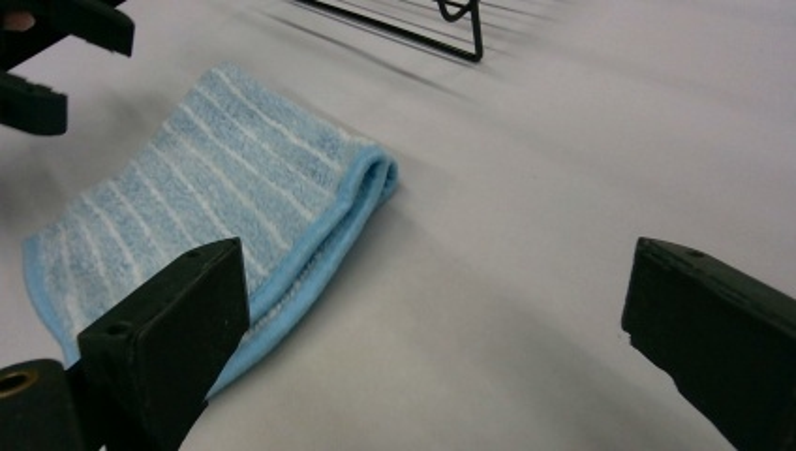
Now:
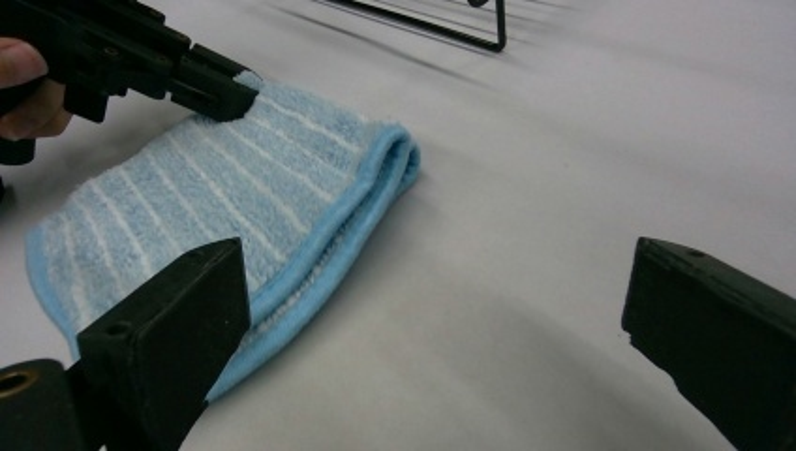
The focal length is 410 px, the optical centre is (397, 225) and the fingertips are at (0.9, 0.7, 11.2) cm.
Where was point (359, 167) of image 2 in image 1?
[339, 187]
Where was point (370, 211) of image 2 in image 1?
[348, 229]
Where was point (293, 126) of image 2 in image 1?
[278, 140]
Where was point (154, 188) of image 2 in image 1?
[143, 199]
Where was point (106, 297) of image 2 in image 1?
[98, 307]
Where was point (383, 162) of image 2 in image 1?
[362, 183]
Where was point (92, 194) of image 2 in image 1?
[85, 205]
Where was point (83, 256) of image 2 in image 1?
[78, 265]
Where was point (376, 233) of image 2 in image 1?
[353, 250]
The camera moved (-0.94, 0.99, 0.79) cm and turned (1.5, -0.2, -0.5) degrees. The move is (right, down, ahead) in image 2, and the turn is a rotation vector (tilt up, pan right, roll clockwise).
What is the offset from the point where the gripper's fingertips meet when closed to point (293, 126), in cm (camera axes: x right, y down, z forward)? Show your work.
In image 1: (278, 140)
Lens distortion: small
Corrected for the turn = (278, 140) rotated by (-1.5, 0.2, 0.5) degrees = (281, 150)
Shift in y = 150 - 126 = 24 px
Pixels from centre = 150 - 225 = -75 px
Depth = (focal length * move down - pixels from centre * move ahead) / shift = (410 * 0.99 - (-75) * 0.79) / 24 = (405.9 - (-59.25)) / 24 = 465.15 / 24 = 19.4 cm
Right of the camera = (x - centre x) * depth / focal length = (293 - 397) * 19.4 / 410 = -4.9 cm
Down from the camera = (y - centre y) * depth / focal length = (126 - 225) * 19.4 / 410 = -4.7 cm
From the fingertips = (right, down, depth) - fingertips = (-4.9, -4.7, 19.4) - (0.9, 0.7, 11.2) = (-5.8, -5.4, 8.2) cm
Between the fingers? no
